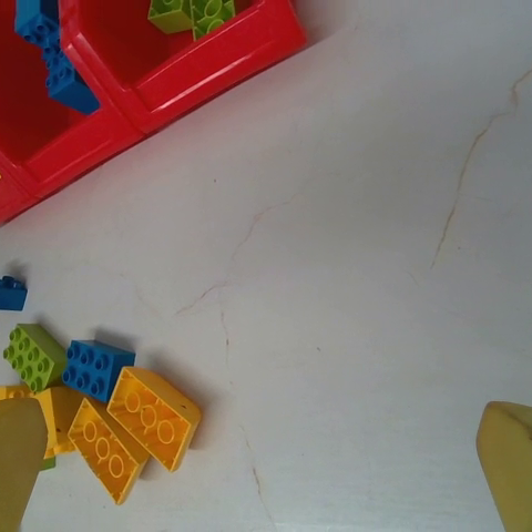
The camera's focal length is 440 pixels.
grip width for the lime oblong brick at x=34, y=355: 3.6cm.
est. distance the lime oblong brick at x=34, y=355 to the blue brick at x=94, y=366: 7.3cm.
